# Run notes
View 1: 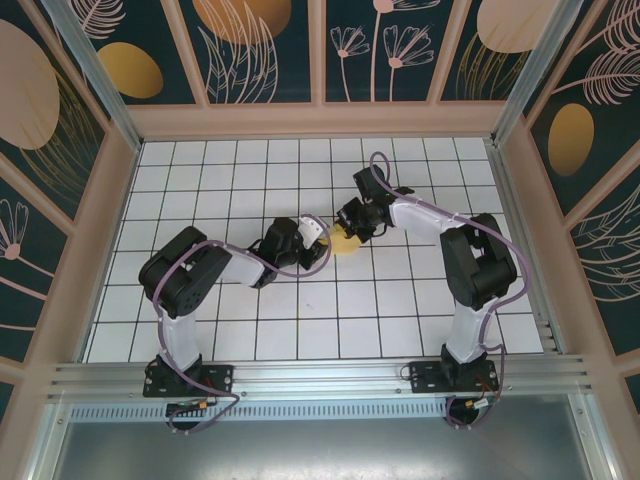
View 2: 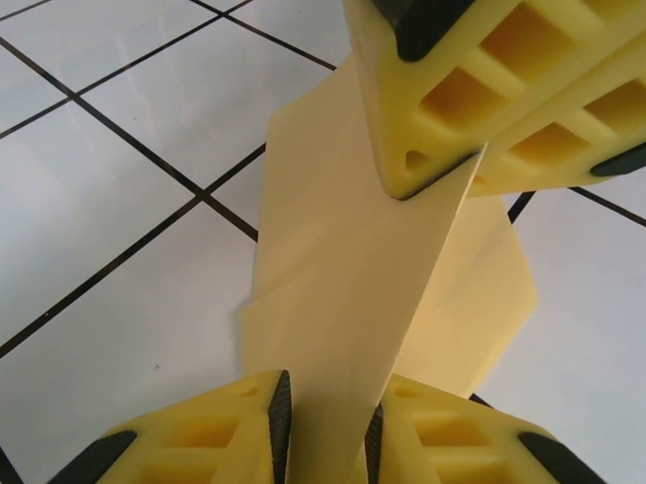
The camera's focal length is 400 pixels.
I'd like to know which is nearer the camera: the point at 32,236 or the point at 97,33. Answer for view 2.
the point at 32,236
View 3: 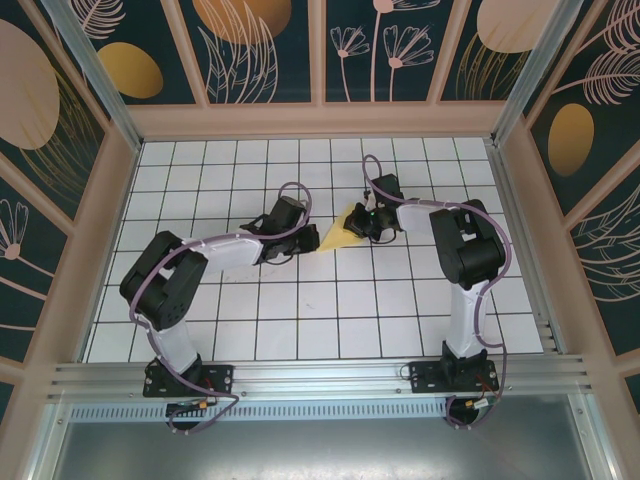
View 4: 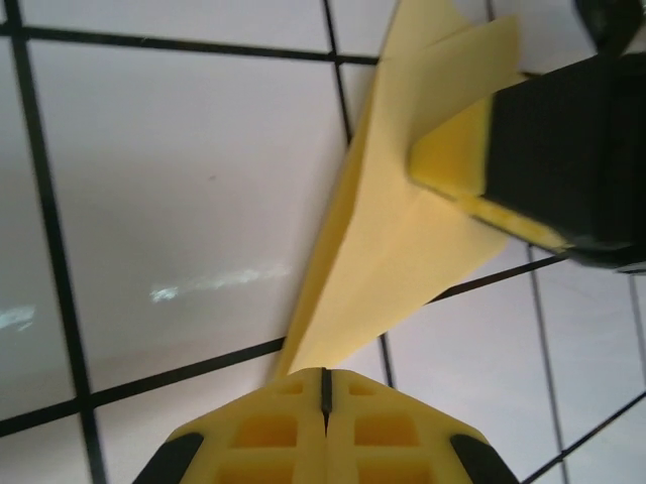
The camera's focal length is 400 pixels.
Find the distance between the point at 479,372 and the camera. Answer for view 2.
12.2 cm
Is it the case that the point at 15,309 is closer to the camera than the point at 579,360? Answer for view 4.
yes
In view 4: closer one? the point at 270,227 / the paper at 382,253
the point at 270,227
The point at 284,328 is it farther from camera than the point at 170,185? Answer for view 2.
no
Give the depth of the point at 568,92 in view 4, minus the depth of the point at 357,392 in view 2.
3.9 cm
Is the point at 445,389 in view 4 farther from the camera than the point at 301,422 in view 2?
yes
